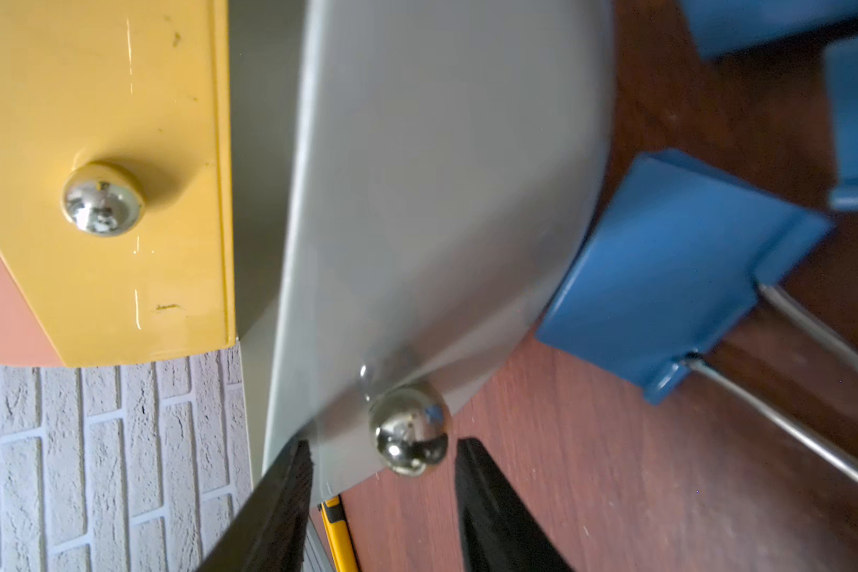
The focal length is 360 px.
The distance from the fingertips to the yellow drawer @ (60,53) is 0.134 meters.
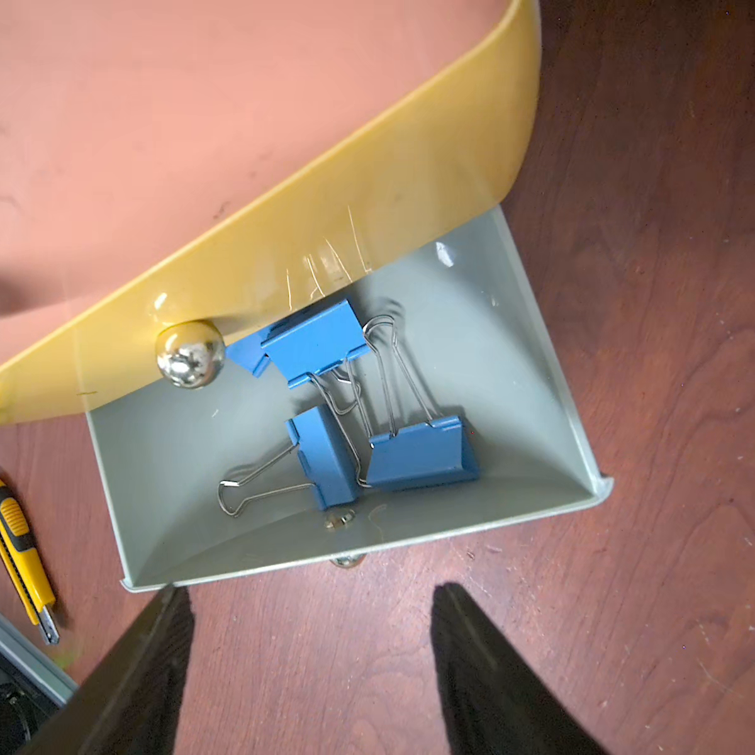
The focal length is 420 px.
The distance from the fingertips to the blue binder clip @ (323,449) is 0.137 meters.
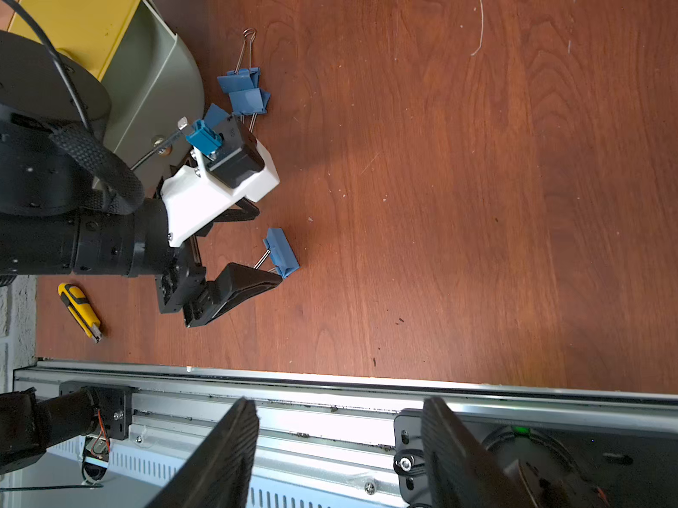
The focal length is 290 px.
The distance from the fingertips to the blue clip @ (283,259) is 0.235 meters.
